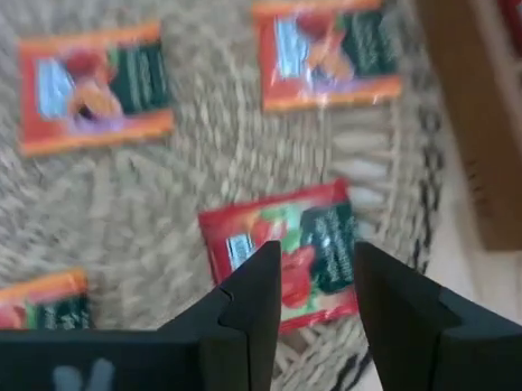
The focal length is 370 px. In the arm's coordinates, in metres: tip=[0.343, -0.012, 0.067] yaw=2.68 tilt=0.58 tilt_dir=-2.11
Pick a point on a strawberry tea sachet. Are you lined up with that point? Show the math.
Strawberry tea sachet: at (303, 217)
Where the gripper would land: (299, 261)
Offset right in the picture ≈ 0.002 m
Offset up in the picture ≈ 0.021 m
Picture right, in the arm's axes = (cos(yaw), sin(yaw)) = (cos(2.68), sin(2.68)) = (-0.895, 0.445)
Picture up, in the arm's axes = (-sin(yaw), cos(yaw)) = (-0.445, -0.895)
Move = offset right × picture right + offset up × picture up = 0.002 × (-0.895, 0.445) + 0.021 × (-0.445, -0.895) = (-0.011, -0.018) m
New position = tip + move = (0.343, -0.012) + (-0.011, -0.018) = (0.332, -0.030) m
Distance to move = √((-0.011)² + (-0.018)²) = 0.021 m
Lined up (within 0.02 m)? 0.021 ≥ 0.02, so no
